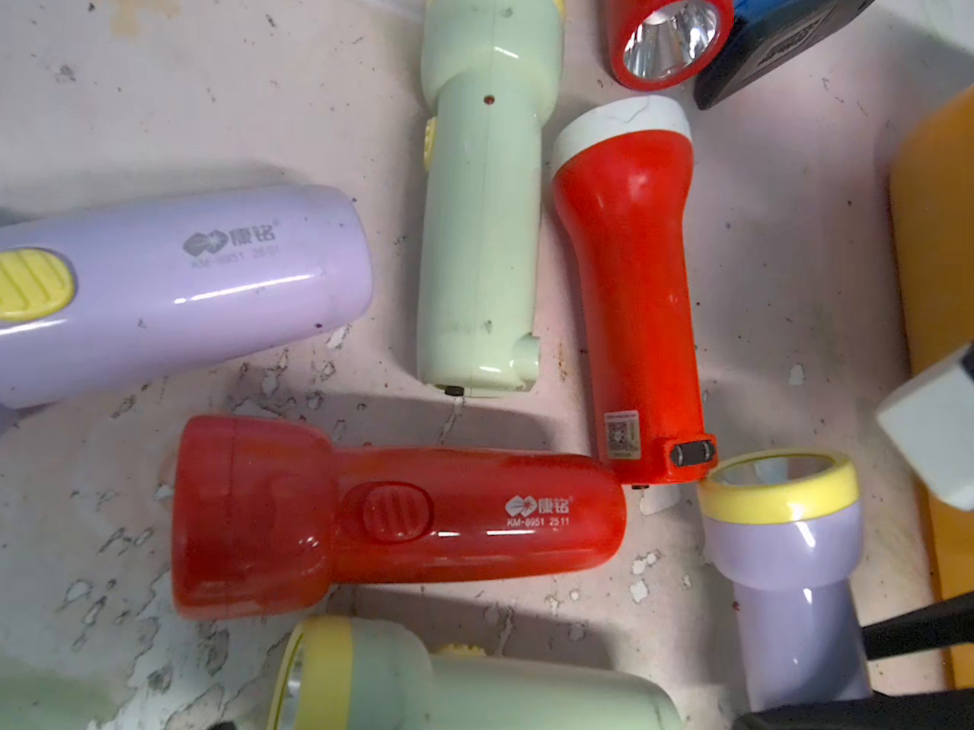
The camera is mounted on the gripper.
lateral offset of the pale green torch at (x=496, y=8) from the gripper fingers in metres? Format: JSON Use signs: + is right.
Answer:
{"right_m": 0.004}
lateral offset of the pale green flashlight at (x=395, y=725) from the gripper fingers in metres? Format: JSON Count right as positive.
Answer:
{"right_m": -0.020}
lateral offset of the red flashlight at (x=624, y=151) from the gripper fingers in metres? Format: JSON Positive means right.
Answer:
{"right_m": 0.045}
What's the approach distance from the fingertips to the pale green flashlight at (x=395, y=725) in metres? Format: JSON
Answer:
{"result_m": 0.014}
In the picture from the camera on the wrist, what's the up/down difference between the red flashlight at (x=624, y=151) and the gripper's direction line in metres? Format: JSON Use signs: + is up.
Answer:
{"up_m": 0.090}
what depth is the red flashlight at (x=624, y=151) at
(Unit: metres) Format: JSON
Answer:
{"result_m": 0.163}
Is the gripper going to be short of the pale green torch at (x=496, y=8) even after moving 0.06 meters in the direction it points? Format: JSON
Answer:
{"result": true}
